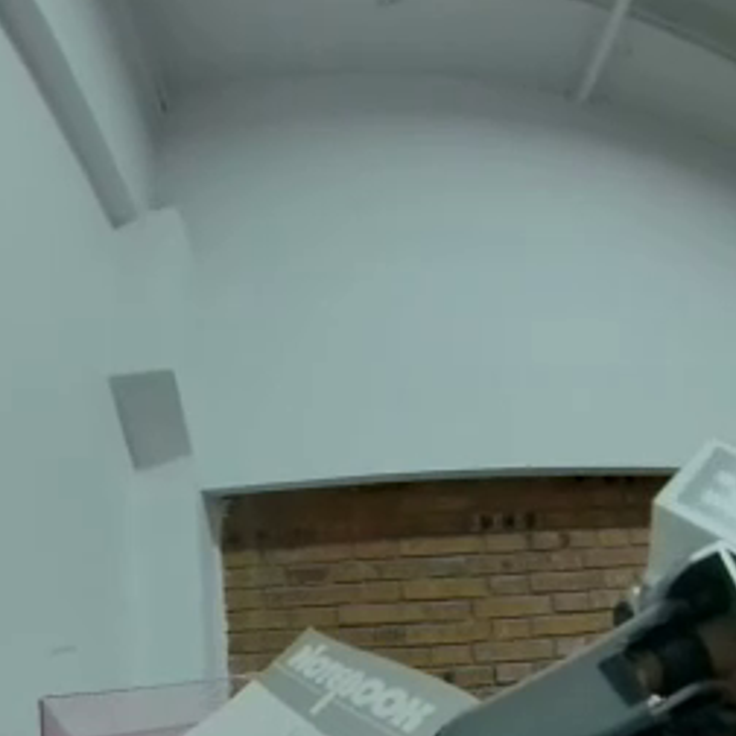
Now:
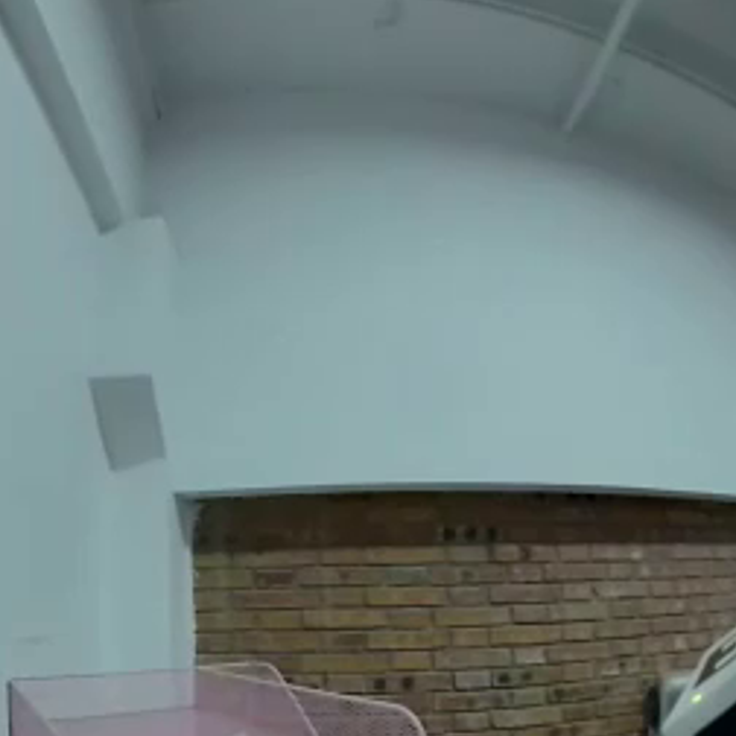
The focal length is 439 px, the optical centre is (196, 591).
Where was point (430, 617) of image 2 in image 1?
[470, 609]
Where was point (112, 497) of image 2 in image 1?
[137, 499]
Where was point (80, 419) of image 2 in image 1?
[101, 419]
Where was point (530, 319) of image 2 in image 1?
[558, 296]
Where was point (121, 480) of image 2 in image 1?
[146, 480]
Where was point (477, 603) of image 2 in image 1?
[517, 592]
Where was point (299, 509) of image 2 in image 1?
[330, 503]
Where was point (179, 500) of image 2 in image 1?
[207, 498]
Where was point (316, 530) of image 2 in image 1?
[349, 523]
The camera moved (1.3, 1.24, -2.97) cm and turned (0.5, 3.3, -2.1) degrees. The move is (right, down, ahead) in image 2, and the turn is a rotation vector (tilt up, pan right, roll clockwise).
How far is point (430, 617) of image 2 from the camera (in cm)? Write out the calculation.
Same point in image 1: (470, 609)
Lens distortion: too large to triangulate
Depth by eye ≈ 107.7 cm
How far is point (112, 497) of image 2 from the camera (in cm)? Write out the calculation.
Same point in image 1: (137, 499)
Lens distortion: small
With the camera's turn undone = (137, 499) rotated by (-0.5, -3.3, 2.1) degrees = (115, 500)
Shift in x = 115 - 112 = 3 px, too small to triangulate
Depth by eye ≈ 100.6 cm
